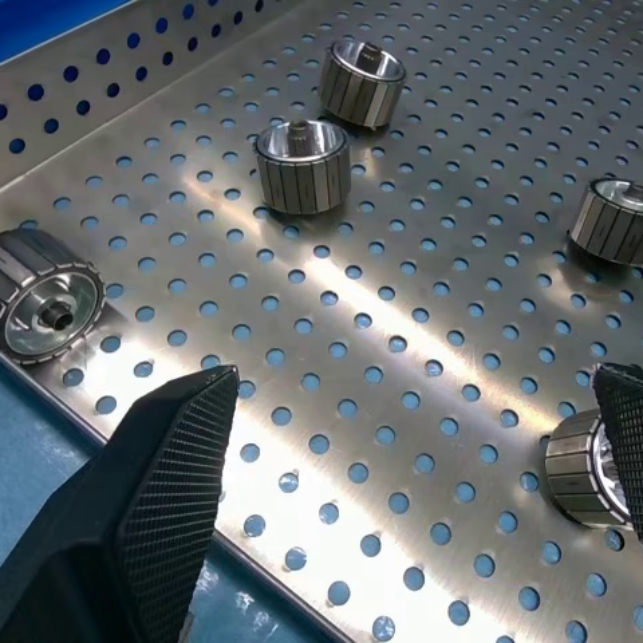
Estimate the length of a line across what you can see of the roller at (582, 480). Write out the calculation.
True span ≈ 3.3 cm
Edge pixels: (564, 419), (597, 527)
Span in pixels = √((597 − 564)² + (527 − 419)²) = 113 px
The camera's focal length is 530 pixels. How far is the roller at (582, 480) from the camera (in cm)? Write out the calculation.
Depth = focal length × true span ÷ span in pixels = 530 × 3.3 ÷ 113 = 15.5 cm
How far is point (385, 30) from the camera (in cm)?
29.4
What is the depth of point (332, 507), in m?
0.161
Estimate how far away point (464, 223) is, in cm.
22.8
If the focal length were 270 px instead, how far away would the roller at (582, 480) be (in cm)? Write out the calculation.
Depth = focal length × true span ÷ span in pixels = 270 × 3.3 ÷ 113 = 7.9 cm
